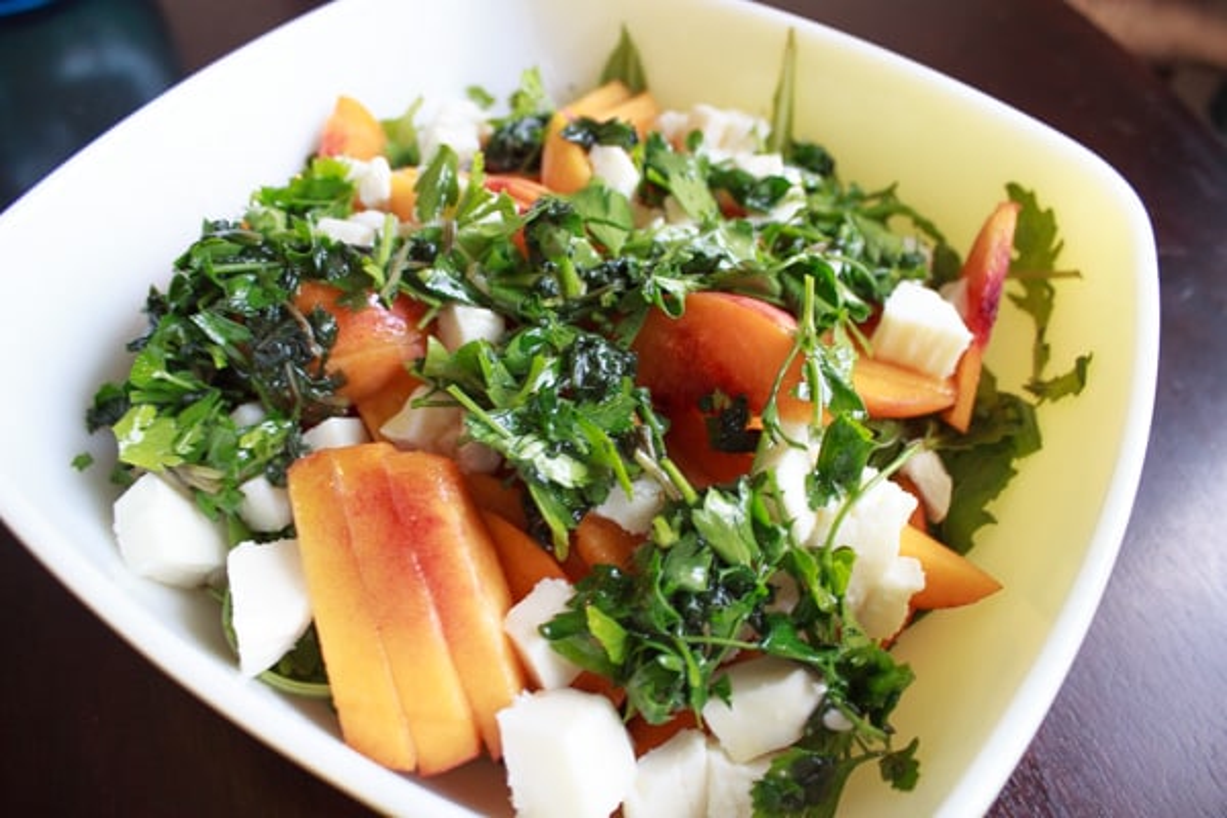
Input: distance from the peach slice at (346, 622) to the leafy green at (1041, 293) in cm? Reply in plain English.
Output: Best guess: 17.9 cm.
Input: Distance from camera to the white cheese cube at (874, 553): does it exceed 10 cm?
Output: yep
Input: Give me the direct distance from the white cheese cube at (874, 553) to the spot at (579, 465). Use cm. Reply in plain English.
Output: Around 5.9 cm, point to point.
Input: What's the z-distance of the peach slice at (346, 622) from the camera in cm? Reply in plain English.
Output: 29.8 cm.
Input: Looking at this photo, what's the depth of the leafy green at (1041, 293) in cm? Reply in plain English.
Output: Roughly 37.6 cm from the viewpoint.
